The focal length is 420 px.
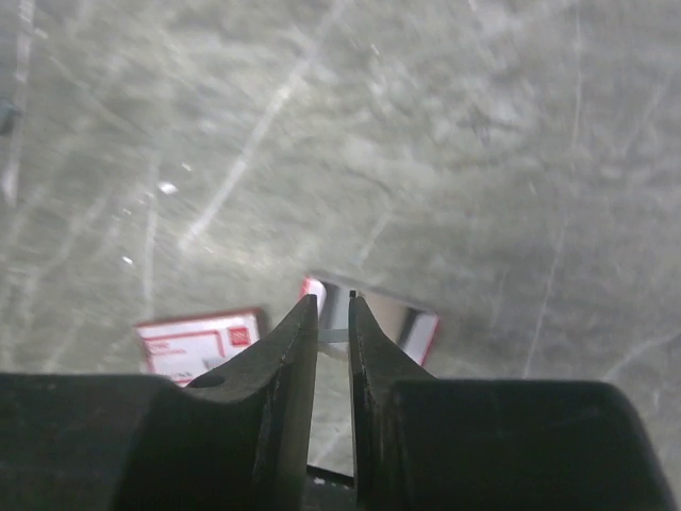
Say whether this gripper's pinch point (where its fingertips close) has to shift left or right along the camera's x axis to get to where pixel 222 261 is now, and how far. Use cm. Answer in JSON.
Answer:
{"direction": "left", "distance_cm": 6.0}

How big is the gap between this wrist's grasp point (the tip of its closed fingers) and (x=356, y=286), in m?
0.067

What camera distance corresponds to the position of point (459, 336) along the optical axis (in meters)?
0.215

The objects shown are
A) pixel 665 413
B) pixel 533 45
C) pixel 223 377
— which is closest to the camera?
pixel 223 377

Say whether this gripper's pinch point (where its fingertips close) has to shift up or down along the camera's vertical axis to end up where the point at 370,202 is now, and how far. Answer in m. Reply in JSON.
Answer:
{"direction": "up", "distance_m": 0.044}

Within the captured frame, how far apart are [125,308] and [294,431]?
0.181 m

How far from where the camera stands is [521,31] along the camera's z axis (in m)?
0.189

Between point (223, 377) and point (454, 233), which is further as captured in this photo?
point (454, 233)

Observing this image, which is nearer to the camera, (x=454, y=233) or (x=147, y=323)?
(x=454, y=233)

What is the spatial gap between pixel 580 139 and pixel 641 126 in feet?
0.090

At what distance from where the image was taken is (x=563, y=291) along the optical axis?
0.207 metres

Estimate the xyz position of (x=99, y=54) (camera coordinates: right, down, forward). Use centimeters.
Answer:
(-12.4, -9.9, 20.6)

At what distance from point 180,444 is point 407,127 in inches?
7.27

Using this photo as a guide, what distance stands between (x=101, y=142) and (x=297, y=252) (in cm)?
11.6

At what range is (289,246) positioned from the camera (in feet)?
0.703

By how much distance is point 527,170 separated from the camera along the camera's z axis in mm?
199

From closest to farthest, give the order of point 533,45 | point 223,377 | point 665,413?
point 223,377 → point 533,45 → point 665,413

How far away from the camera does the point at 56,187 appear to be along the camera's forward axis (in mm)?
219

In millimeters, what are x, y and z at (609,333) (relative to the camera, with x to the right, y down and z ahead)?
(132, 40, 209)

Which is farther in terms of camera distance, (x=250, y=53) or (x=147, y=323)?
(x=147, y=323)

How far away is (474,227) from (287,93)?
11.2 centimetres

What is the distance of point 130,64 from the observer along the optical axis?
8.08 inches

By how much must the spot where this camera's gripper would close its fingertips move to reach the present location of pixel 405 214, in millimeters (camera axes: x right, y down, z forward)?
(34, -38, 58)

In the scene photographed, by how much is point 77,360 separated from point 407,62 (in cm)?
24.0

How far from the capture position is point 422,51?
0.635 feet

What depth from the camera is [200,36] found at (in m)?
0.200

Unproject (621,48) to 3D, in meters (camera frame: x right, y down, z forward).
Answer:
(0.124, -0.093, 0.187)
